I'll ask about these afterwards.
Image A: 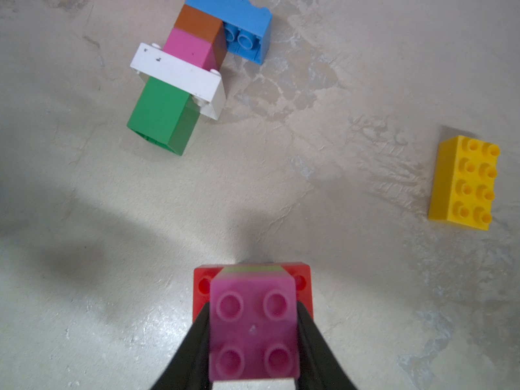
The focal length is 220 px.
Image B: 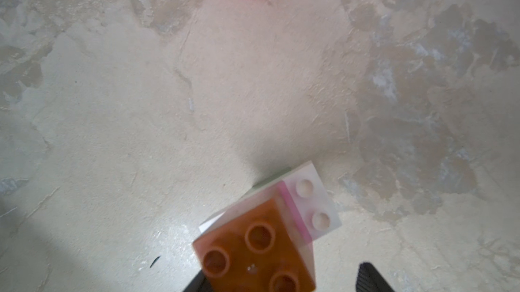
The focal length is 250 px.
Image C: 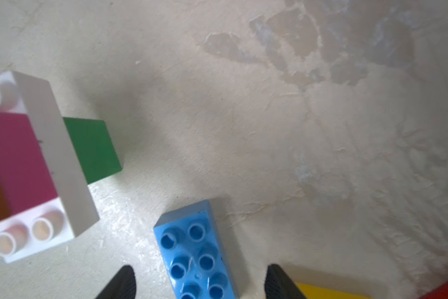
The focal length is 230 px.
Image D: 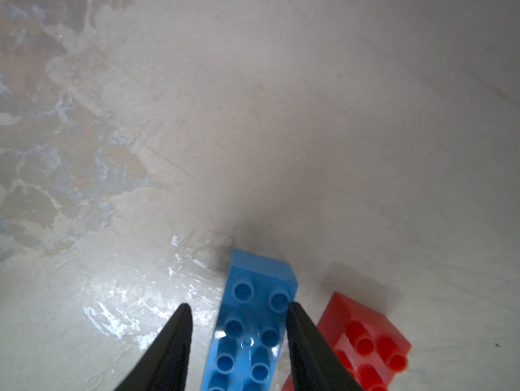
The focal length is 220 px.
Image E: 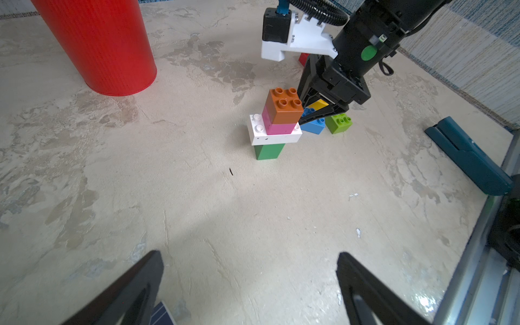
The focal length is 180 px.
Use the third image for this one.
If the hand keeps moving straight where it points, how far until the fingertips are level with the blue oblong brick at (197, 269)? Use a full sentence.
Measured along the approach axis, the fingertips are short of the blue oblong brick at (197, 269) by 23 mm.
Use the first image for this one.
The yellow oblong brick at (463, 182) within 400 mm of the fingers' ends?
yes
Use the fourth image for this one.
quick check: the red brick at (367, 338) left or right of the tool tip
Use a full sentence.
Relative to the gripper, the red brick at (367, 338) is on the right.
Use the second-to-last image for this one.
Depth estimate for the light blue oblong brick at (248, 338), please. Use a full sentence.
The light blue oblong brick at (248, 338) is at a depth of 94 mm.
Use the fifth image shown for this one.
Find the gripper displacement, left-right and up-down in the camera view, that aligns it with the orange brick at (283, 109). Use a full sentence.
To center the orange brick at (283, 109) on the tool axis, the gripper moves 33 mm to the right and 44 mm up.
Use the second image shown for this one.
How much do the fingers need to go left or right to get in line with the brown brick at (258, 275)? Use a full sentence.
The off-center distance of the brown brick at (258, 275) from the gripper centerline is 11 mm to the left.
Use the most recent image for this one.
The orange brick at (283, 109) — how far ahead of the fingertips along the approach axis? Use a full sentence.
Along the tool axis, the orange brick at (283, 109) sits beyond the tool tip by 133 mm.
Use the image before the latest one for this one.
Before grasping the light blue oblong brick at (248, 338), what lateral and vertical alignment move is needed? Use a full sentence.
The planar move that aligns the end effector with the light blue oblong brick at (248, 338) is 3 mm to the right and 6 mm down.
